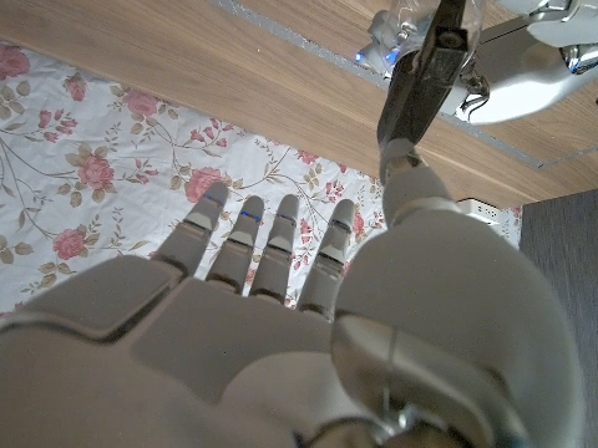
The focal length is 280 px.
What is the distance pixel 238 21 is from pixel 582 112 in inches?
22.27

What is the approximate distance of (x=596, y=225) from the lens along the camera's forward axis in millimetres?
1591

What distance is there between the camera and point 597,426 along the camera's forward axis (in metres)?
1.431

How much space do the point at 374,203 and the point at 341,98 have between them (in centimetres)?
33.8

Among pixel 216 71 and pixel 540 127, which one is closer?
pixel 216 71

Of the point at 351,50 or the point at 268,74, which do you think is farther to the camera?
the point at 268,74

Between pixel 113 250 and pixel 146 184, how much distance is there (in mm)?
127

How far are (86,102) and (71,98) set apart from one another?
0.071 ft

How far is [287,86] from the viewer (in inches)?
19.23

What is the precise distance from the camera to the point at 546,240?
173.2 cm

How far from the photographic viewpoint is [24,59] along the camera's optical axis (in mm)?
465

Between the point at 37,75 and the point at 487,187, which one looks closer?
the point at 37,75

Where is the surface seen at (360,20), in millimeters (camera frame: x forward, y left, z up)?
(367, -79, 242)

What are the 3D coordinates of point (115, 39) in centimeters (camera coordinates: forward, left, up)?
(42.8, 28.4, 26.3)

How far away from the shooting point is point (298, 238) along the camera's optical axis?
2.162 feet

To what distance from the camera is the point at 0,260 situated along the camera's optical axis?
16.57 inches

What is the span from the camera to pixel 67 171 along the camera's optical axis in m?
0.478

